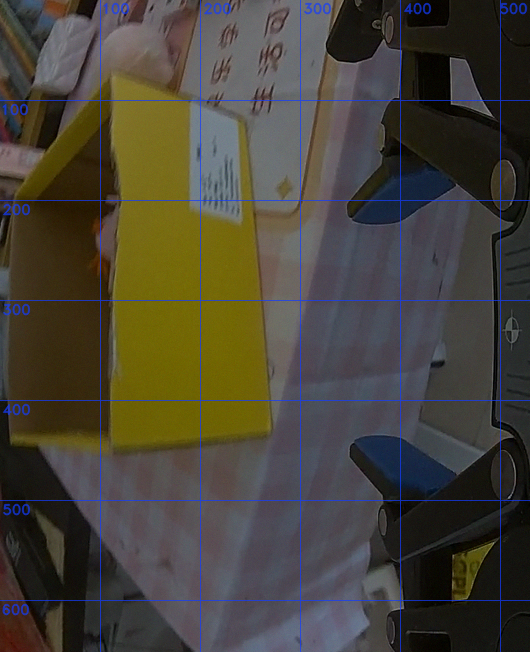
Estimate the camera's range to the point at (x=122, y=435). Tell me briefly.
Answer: That's 9.5 inches.
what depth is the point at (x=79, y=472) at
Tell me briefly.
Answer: I'd estimate 21.2 inches.
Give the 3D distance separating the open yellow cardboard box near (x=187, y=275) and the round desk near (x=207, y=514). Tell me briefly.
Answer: Just about 7.6 inches.
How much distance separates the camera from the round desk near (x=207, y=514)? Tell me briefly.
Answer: It's 14.3 inches away.
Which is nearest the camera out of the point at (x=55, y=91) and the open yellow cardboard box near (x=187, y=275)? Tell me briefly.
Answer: Closer: the open yellow cardboard box near (x=187, y=275)
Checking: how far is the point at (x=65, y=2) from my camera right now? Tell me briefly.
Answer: Estimated at 25.7 inches.
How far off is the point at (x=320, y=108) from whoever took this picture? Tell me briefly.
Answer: Maybe 12.0 inches.
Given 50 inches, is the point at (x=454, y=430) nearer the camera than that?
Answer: Yes.
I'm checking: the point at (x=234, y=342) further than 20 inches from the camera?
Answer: No.
